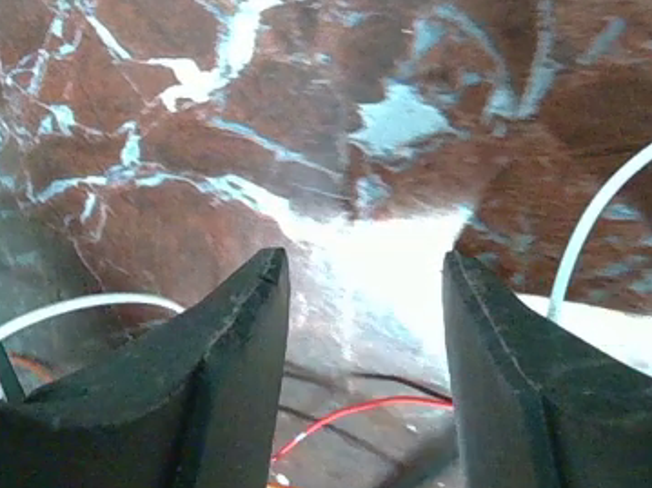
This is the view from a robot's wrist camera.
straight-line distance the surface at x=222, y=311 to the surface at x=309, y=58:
6.2 cm
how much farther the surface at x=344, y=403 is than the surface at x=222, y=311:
8.1 cm
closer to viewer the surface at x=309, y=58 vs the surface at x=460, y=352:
the surface at x=460, y=352
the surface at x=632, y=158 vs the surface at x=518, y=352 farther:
the surface at x=632, y=158
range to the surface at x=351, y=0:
13.5 cm
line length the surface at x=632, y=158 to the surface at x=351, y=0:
6.0 cm
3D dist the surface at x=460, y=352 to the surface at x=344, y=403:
10.5 cm
